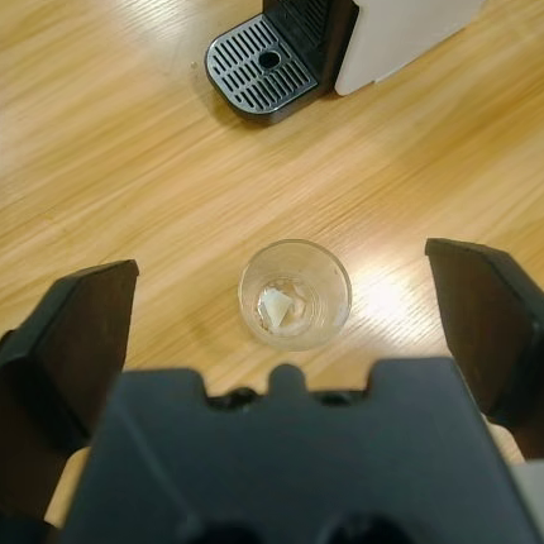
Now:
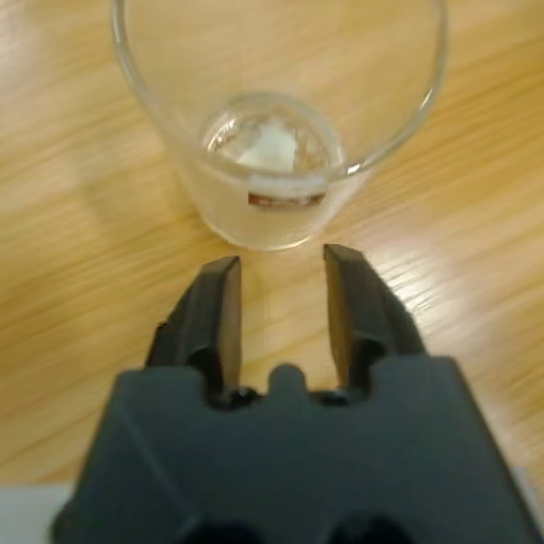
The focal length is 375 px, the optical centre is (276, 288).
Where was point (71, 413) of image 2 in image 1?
hidden
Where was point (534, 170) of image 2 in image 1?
[400, 232]
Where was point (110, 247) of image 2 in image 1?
[195, 309]
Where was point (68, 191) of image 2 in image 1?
[170, 286]
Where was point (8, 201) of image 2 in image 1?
[142, 296]
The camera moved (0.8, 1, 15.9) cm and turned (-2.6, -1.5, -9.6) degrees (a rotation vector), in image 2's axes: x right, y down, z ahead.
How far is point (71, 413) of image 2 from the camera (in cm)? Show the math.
Match in image 1: hidden, so can't triangulate
Depth by eye ≈ 14.6 cm
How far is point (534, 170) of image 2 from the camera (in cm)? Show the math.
Match in image 1: (400, 232)
Lens distortion: small
Without the rotation = (400, 232) rotated by (2.6, 1.5, 9.6) degrees = (421, 237)
Disparity in x = 421 - 534 = -113 px
Pixels from centre = 421 - 276 = 145 px
Depth = (focal length × move right - pixels from centre × move ahead) / disparity = (375 × 0.8 - 145 × 15.9) / (-113) = (300 - 2305.5) / (-113) = -2005.5 / (-113) = 17.7 cm
